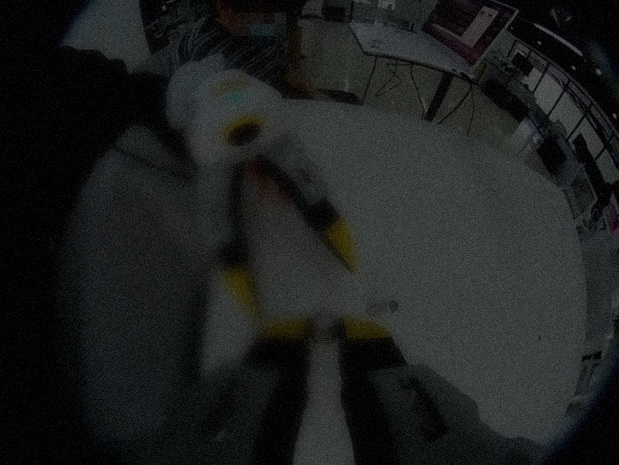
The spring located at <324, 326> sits twelve centimetres from the camera.
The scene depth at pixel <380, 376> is five centimetres.
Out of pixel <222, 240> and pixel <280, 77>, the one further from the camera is pixel <280, 77>.
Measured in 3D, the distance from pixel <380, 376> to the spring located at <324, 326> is seven centimetres.
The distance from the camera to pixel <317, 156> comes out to thirty-one centimetres.
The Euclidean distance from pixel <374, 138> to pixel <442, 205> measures seventeen centimetres.
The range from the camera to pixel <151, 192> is sixteen centimetres.
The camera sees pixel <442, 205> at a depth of twenty-eight centimetres.
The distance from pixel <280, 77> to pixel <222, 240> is sixty-seven centimetres.
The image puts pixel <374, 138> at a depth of thirty-four centimetres.
